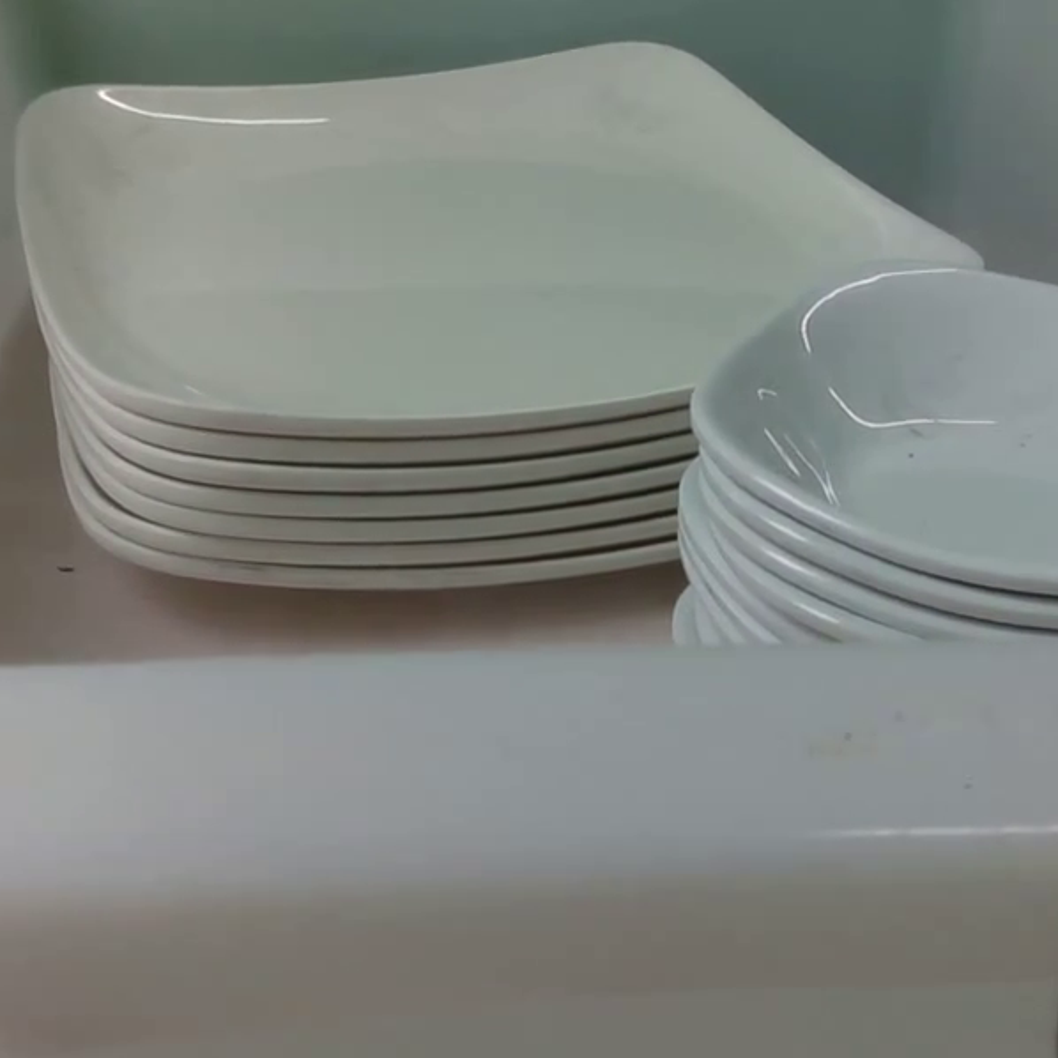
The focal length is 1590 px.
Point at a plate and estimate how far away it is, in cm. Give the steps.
Position in the image: (464, 252)
Edge pixels: (32, 281), (903, 210)
Size in the image = sqrt((903 - 32)^2 + (281 - 210)^2) = 874 px
Physical size ≈ 23.5 cm
Depth = focal length * physical size / size in the image = 1590 * 23.5 / 874 = 42.8 cm
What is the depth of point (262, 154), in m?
0.50
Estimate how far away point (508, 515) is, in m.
0.36
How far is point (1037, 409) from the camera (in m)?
0.35
